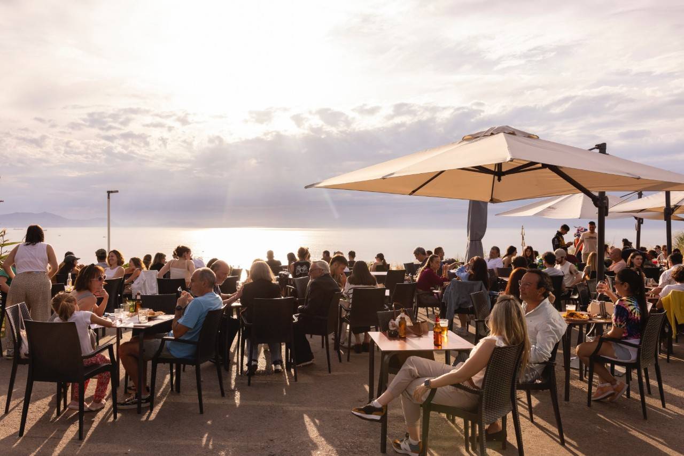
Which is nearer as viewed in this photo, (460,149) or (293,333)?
(460,149)

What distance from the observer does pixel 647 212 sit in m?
12.6

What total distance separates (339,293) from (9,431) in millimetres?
3388

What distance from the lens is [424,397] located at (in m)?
3.22

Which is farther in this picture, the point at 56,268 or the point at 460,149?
the point at 56,268

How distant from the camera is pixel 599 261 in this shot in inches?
234

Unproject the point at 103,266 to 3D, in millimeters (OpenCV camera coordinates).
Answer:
(-4018, 649, 8445)

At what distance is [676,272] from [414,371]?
14.1 feet

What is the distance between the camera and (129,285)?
8.78 meters

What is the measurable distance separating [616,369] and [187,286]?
5920 mm

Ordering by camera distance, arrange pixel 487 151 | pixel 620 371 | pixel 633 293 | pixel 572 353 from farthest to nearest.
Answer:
pixel 572 353 → pixel 620 371 → pixel 633 293 → pixel 487 151

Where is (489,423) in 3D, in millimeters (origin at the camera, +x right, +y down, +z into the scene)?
(913, 1208, 3092)

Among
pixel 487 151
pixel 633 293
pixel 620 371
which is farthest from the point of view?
pixel 620 371

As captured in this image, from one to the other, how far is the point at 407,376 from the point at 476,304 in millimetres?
2141

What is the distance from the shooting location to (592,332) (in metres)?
5.93

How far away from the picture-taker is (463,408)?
10.3ft

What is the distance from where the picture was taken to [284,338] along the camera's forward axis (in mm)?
5324

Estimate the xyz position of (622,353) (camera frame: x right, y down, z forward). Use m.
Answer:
(2.45, 1.09, 4.36)

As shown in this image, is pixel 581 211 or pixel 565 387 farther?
pixel 581 211

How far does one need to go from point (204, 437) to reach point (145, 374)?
4.02 feet

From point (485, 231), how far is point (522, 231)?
21.7ft

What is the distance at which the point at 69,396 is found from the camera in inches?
186

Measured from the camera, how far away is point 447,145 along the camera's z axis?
15.8 ft
